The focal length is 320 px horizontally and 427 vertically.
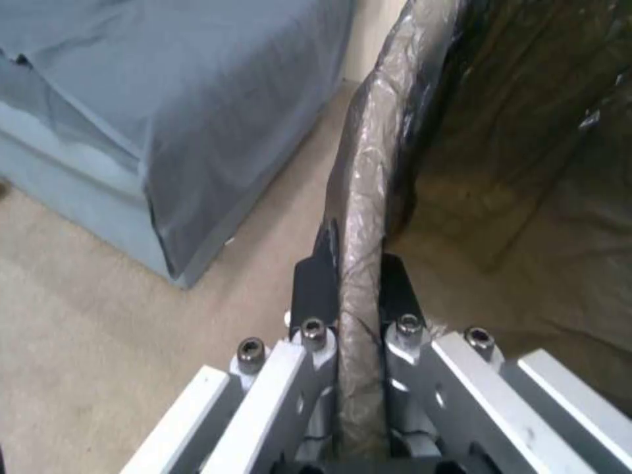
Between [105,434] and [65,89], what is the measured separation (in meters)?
0.373

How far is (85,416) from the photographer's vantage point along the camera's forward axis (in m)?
0.494

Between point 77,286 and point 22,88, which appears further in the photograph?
point 77,286

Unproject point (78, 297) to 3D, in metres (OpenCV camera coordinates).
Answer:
(-0.450, 0.079, 0.611)

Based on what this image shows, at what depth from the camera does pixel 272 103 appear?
2.041 ft

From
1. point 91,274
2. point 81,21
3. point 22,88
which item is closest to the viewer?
point 22,88

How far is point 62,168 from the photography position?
585 millimetres

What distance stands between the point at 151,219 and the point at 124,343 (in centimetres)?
23.6

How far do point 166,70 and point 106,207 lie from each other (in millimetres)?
245

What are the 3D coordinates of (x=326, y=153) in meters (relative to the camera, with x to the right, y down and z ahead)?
(0.029, -0.183, 0.903)

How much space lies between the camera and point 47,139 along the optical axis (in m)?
0.515

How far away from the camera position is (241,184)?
59.4 cm

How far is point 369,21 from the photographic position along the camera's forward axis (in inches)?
40.18

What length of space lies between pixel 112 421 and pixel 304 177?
0.559m

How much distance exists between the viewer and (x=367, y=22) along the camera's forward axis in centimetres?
102.4

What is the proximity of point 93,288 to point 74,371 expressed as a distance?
0.136m

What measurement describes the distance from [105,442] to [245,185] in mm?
372

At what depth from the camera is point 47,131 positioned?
0.499 m

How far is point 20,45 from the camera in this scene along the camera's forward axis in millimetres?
477

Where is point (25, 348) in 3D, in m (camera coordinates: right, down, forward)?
(-0.490, 0.135, 0.544)

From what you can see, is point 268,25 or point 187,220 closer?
point 187,220

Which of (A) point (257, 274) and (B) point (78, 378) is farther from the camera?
(A) point (257, 274)

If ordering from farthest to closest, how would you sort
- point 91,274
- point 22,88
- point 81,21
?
point 91,274 > point 81,21 > point 22,88
